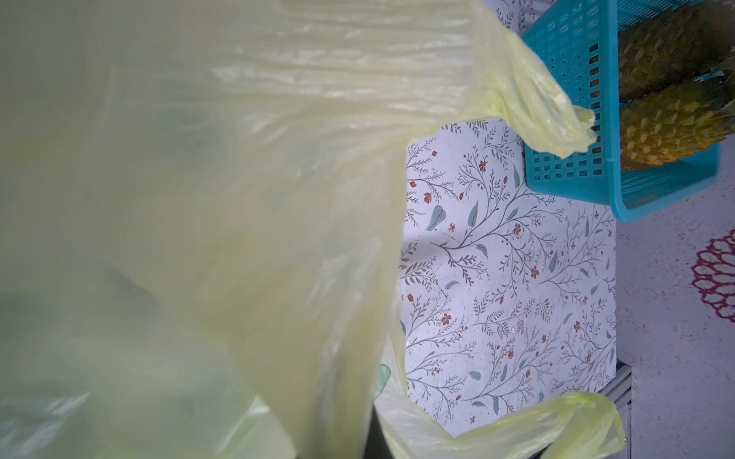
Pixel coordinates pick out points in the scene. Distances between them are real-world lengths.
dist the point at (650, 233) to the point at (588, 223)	8in.
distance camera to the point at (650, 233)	20in.
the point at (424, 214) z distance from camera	11in.
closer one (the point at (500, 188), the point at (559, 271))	The point at (500, 188).
